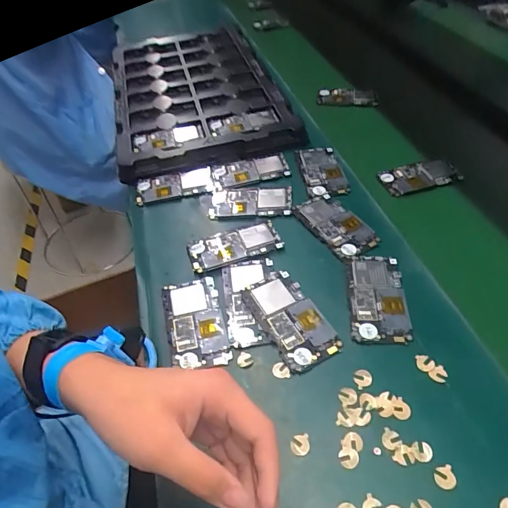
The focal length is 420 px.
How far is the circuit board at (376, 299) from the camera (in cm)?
49.9
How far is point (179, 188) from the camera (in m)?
0.682
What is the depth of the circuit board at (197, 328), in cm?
49.9
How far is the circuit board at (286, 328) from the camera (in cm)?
48.7
